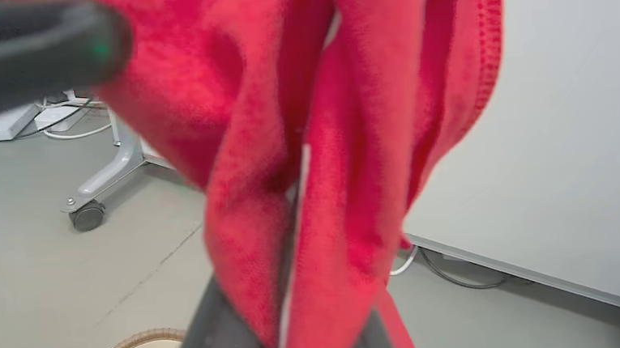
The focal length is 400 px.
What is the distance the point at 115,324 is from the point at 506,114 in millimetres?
632

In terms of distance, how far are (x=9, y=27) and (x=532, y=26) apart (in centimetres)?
50.8

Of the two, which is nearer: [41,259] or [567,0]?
[567,0]

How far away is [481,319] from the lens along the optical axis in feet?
2.120

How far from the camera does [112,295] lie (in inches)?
25.10

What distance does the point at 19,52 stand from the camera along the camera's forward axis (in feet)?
0.238

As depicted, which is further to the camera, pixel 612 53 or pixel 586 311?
pixel 586 311

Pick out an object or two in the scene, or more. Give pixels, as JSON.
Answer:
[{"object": "clothing", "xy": [342, 73]}]

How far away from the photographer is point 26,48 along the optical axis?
0.073 metres

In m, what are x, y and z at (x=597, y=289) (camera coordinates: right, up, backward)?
(0.425, -0.171, -0.601)

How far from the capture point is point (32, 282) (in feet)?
2.132

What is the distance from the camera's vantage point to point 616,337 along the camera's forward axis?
0.630m

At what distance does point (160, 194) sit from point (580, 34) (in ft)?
2.534

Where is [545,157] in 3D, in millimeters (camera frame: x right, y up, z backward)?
(304, 22, -524)

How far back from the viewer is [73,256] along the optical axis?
0.698 meters

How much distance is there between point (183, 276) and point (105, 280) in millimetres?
130

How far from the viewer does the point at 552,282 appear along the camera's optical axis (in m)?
0.624

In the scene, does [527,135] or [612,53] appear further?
[527,135]
